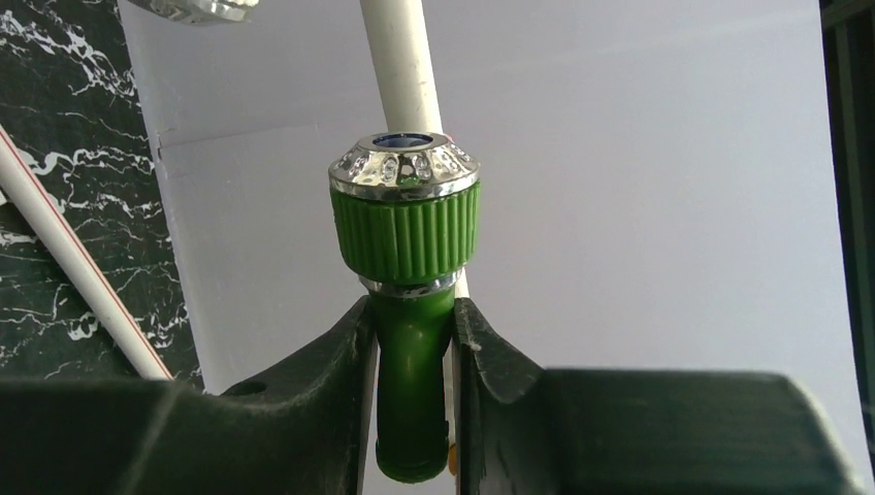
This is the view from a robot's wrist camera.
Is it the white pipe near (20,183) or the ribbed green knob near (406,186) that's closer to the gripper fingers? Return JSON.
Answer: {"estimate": "ribbed green knob"}
